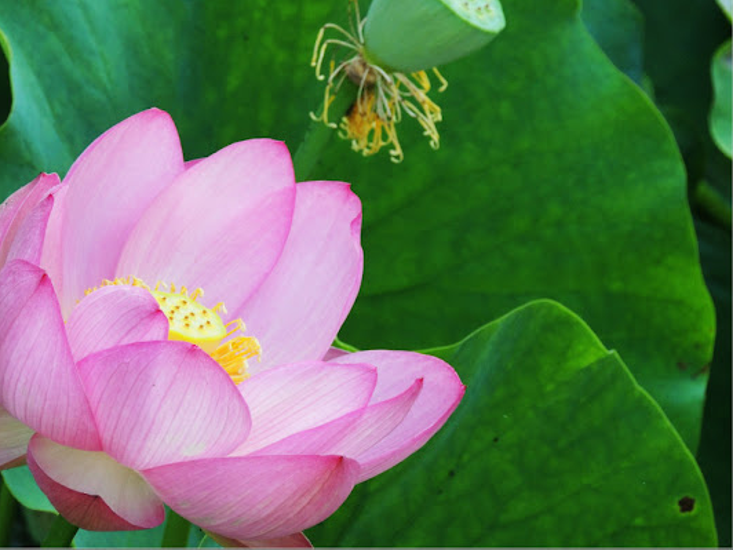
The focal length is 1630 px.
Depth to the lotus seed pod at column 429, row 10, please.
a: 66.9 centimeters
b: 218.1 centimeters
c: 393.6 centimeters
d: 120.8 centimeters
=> a
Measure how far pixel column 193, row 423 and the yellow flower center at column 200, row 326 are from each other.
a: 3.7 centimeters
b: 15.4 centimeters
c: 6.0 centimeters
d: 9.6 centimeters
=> d
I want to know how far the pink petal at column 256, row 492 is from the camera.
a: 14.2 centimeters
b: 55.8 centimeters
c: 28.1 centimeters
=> b
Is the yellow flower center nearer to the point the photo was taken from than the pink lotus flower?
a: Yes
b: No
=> b
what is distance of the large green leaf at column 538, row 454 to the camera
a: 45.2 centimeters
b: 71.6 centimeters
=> b
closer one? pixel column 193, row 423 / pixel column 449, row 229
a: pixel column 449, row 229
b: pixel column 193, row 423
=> b
